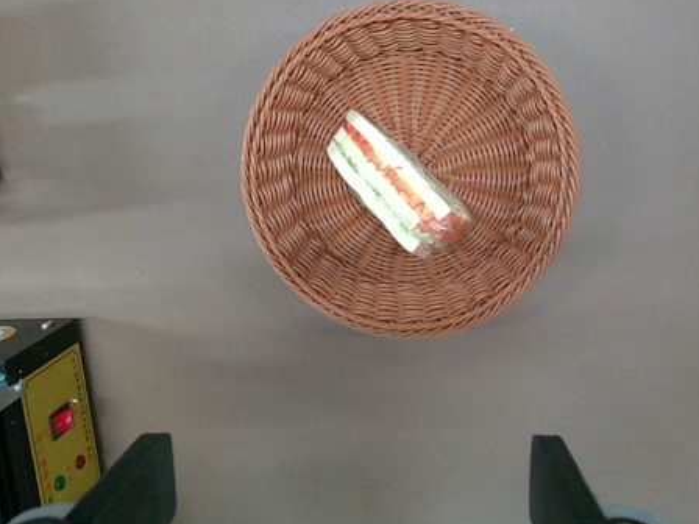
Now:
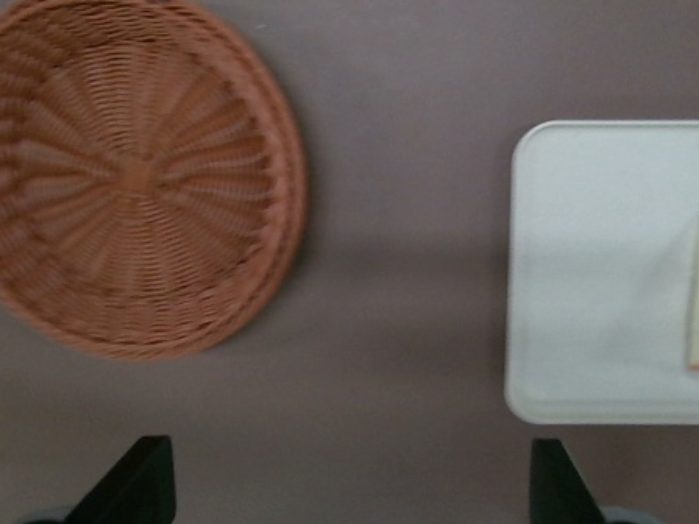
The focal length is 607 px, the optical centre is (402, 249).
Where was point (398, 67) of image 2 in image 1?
[636, 55]
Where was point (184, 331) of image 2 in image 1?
[462, 306]
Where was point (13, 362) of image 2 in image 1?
[284, 352]
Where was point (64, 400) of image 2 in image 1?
[331, 382]
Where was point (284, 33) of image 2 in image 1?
[533, 33]
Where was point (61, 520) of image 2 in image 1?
on the gripper
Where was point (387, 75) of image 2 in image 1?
[626, 63]
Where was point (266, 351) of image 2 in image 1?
[517, 321]
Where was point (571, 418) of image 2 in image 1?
out of view
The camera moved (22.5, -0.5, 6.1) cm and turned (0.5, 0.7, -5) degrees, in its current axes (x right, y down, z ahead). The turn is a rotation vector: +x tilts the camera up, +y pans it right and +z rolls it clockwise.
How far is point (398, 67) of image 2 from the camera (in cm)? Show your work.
In image 1: (636, 55)
Lens distortion: small
With the camera's turn undone = (636, 55) rotated by (-0.5, -0.7, 5) degrees = (643, 82)
Disparity in x = 643 - 398 = 245 px
Pixels from centre = 643 - 402 = 241 px
Depth = (focal length * move right - pixels from centre * move ahead) / disparity = (607 * 22.5 - 241 * 6.1) / 245 = (13657.5 - 1470.1) / 245 = 12187.4 / 245 = 49.7 cm
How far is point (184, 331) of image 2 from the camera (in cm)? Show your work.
In image 1: (462, 306)
Lens distortion: small
With the camera's turn undone = (462, 306) rotated by (-0.5, -0.7, 5) degrees = (449, 316)
Disparity in x = 449 - 184 = 265 px
Pixels from centre = 449 - 402 = 47 px
Depth = (focal length * move right - pixels from centre * move ahead) / disparity = (607 * 22.5 - 47 * 6.1) / 265 = (13657.5 - 286.7) / 265 = 13370.8 / 265 = 50.5 cm
